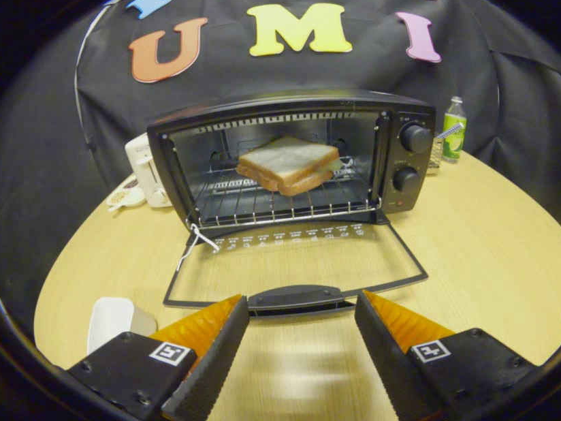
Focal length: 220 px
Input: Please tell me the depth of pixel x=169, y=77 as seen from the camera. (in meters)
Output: About 0.528 m.
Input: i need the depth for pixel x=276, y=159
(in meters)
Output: About 0.279 m.
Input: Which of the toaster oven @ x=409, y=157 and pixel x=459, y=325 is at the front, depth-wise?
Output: Pixel x=459, y=325.
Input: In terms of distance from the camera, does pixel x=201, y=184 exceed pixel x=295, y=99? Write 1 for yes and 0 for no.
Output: 1
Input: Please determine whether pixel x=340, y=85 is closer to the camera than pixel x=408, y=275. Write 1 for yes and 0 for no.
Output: 0
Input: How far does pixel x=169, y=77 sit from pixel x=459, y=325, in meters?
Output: About 0.951 m.
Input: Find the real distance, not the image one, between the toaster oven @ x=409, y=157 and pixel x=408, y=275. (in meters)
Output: About 0.160 m.
